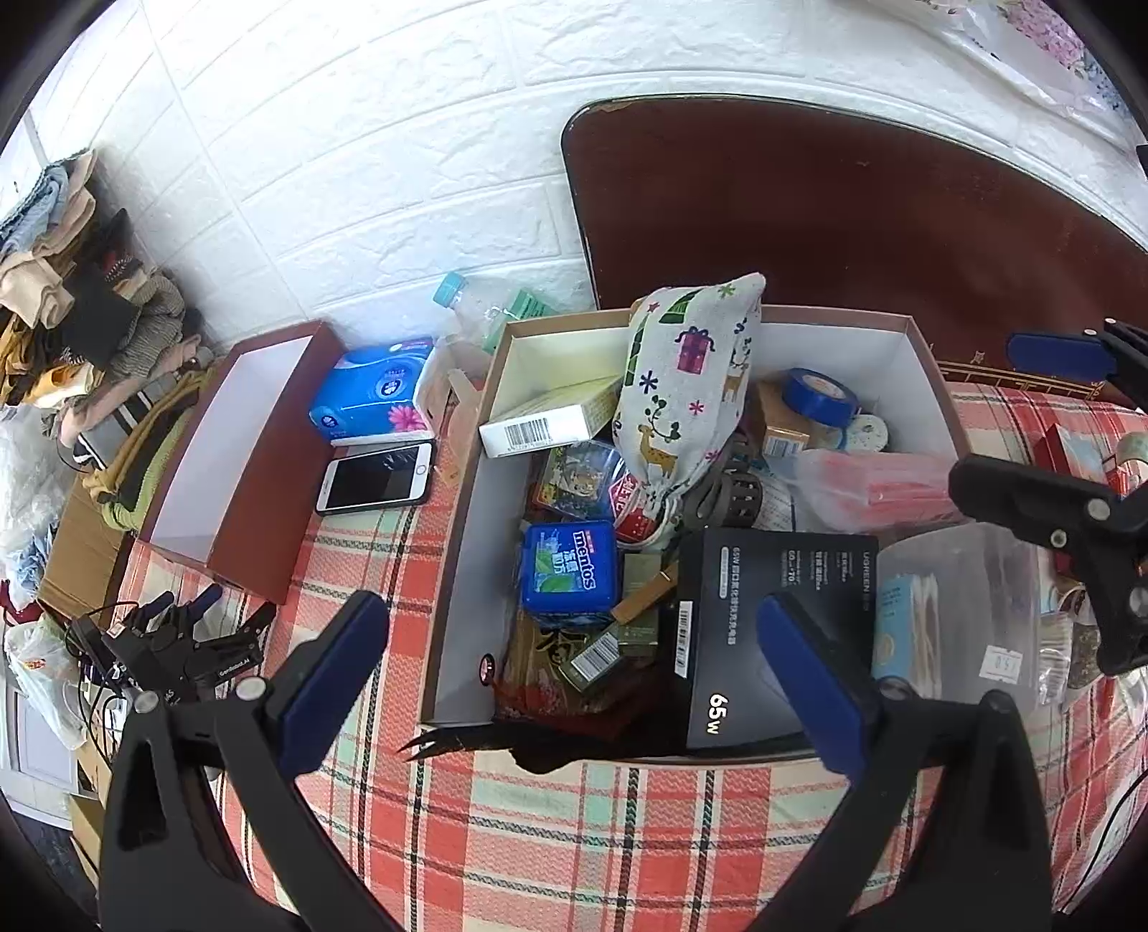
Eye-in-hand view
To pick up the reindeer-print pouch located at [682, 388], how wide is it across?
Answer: 7.0 cm.
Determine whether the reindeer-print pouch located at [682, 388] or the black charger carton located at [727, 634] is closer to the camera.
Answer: The black charger carton.
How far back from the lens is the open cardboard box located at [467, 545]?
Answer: 23.6 cm.
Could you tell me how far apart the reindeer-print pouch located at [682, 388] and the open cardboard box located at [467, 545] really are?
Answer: 14.4 cm.
